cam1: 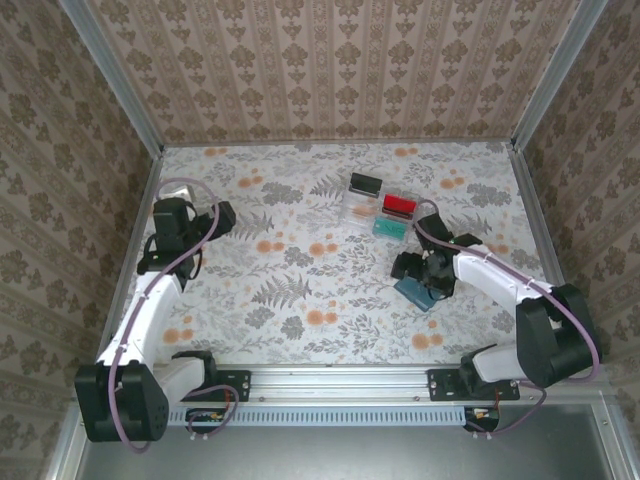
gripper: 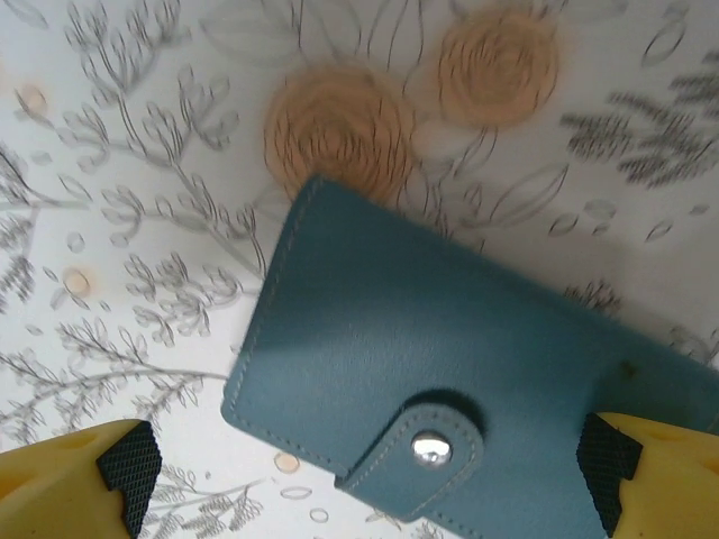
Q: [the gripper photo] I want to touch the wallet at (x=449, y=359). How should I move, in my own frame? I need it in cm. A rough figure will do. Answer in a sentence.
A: It needs 2 cm right, 1 cm up and 2 cm forward.
